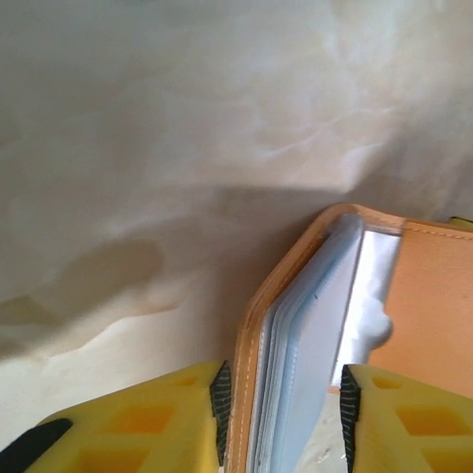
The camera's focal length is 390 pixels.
The card holder at column 463, row 296 is on the left or the right of the end effector?
Right.

How far in front of the tool tip does the card holder at column 463, row 296 sit along the gripper's pointing direction, ignoring sideways offset? Answer in inches.
2.3 in.

